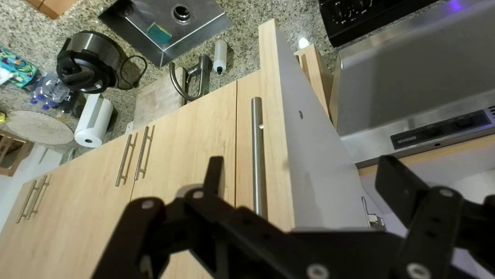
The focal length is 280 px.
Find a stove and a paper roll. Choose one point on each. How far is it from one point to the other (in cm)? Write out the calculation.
Stove: pixel (353, 16), depth ≈ 99.9 cm
Paper roll: pixel (90, 133), depth ≈ 156.1 cm
Offset in the image plane ≈ 130.1 cm
Depth offset = 156.1 − 99.9 = 56.2 cm
Distance = √(offset in the image plane² + depth offset²) = √(130.1² + 56.2²) = 141.7 cm
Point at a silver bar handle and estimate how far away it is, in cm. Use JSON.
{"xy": [140, 169], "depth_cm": 90.3}
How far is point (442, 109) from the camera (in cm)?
49.4
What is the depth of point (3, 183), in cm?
217.0
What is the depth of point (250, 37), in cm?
140.3
